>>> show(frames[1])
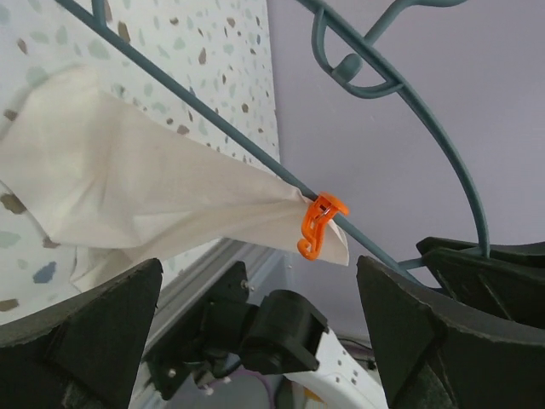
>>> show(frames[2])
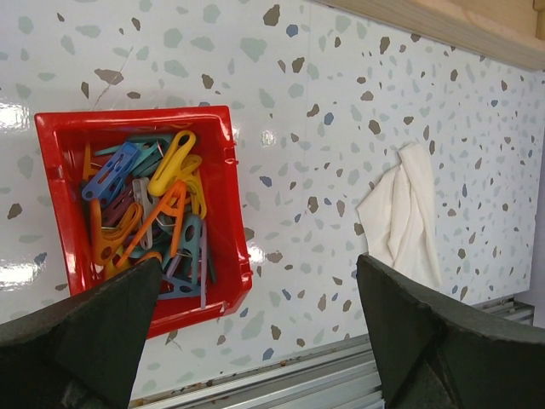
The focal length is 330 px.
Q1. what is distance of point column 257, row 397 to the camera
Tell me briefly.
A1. Roughly 36.3 centimeters.

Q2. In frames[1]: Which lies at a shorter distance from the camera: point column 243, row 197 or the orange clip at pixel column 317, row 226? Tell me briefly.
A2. the orange clip at pixel column 317, row 226

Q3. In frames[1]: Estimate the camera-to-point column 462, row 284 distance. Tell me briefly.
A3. The depth is 22.7 centimeters.

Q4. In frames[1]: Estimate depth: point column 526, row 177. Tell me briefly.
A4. Around 48.4 centimeters.

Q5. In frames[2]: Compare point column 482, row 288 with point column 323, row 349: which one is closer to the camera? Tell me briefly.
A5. Point column 323, row 349, it seems.

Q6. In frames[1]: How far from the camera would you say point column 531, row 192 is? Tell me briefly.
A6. It's about 48.8 centimeters away.

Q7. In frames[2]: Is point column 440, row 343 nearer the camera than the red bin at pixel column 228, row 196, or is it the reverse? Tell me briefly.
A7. That would be point column 440, row 343.

